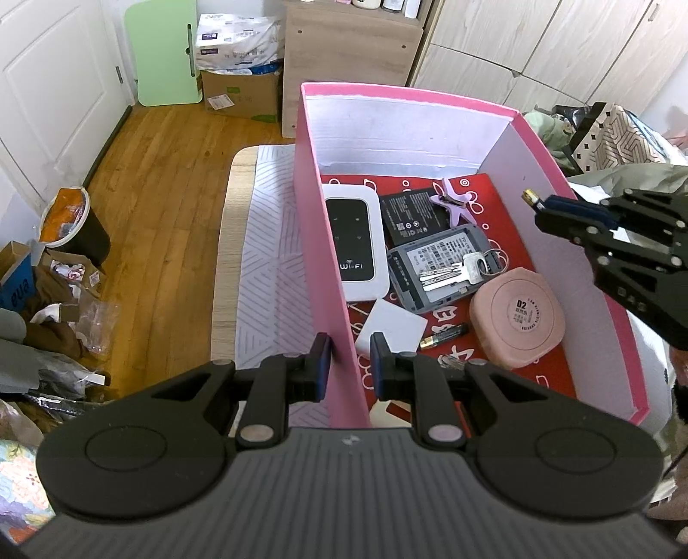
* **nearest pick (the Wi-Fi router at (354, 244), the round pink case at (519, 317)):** The round pink case
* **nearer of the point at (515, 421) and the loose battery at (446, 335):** The point at (515, 421)
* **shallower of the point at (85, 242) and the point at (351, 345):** The point at (351, 345)
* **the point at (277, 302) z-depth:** 23.6cm
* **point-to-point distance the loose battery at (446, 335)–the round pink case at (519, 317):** 5.8cm
